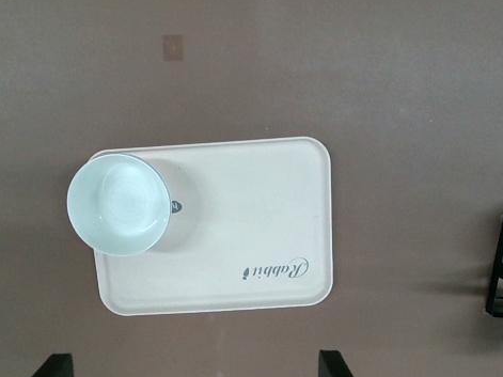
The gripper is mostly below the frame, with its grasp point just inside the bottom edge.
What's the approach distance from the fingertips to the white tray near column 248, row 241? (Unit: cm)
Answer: 37.5 cm
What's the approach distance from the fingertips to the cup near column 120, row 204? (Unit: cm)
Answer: 36.1 cm
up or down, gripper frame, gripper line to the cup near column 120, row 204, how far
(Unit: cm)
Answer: up: 2.9 cm
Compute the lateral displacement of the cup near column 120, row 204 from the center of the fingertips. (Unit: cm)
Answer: left: 12.1 cm
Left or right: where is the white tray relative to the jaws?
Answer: right
